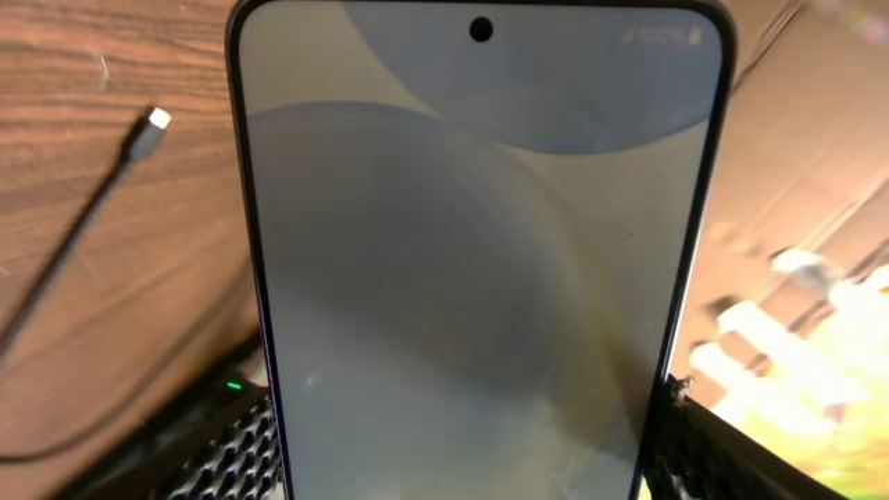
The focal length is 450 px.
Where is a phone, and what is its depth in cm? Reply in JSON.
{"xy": [477, 136], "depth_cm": 7.3}
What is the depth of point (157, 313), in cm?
35.2
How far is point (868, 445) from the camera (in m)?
0.952
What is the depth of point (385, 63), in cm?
6.9
